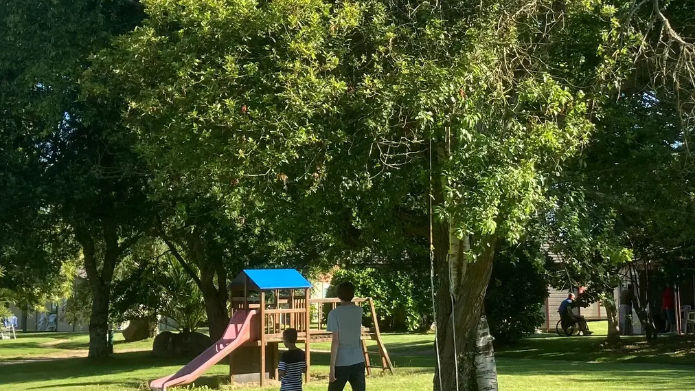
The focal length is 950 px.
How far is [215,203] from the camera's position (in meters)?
18.9

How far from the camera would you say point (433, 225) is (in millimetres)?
10231

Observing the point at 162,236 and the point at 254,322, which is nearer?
the point at 254,322

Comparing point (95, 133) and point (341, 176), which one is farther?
point (95, 133)

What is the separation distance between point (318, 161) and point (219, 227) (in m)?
16.0

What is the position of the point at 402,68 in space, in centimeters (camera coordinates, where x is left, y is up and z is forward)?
(-46, 108, 813)

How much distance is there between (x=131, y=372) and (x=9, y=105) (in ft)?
26.2

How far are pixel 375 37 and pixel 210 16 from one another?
147 centimetres

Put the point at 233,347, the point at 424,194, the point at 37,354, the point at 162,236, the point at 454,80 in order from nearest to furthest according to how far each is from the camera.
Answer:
the point at 454,80, the point at 424,194, the point at 233,347, the point at 162,236, the point at 37,354

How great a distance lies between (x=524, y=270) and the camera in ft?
97.5

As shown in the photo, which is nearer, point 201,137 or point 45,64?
point 201,137

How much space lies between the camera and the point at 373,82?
26.8 ft

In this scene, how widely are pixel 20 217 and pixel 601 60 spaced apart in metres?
18.2

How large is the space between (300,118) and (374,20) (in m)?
1.20

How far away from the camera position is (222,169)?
848cm

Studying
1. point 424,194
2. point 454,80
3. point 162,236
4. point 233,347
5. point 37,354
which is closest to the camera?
point 454,80

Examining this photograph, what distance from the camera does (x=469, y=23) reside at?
8.84 metres

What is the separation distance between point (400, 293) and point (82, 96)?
3051 centimetres

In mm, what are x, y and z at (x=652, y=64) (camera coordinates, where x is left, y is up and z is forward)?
(-3097, 1338, 9936)

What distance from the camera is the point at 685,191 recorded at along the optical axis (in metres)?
10.8

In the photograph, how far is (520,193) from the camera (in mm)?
7908

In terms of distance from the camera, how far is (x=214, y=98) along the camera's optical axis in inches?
328

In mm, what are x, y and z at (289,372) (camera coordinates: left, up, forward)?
(669, -2024, 10913)
